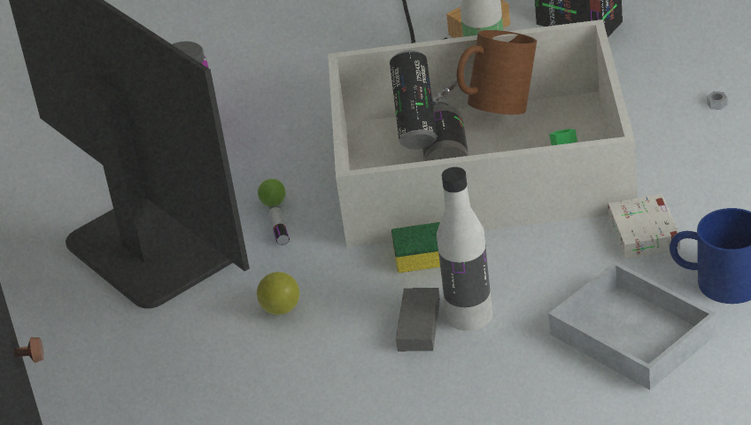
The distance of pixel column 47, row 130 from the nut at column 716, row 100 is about 1.00 meters.
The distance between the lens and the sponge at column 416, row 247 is 2.68 meters.
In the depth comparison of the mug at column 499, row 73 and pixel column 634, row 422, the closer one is pixel column 634, row 422.
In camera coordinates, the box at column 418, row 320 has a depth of 2.58 meters.
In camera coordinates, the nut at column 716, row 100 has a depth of 2.90 meters.
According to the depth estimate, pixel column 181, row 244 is 2.78 meters from the camera.
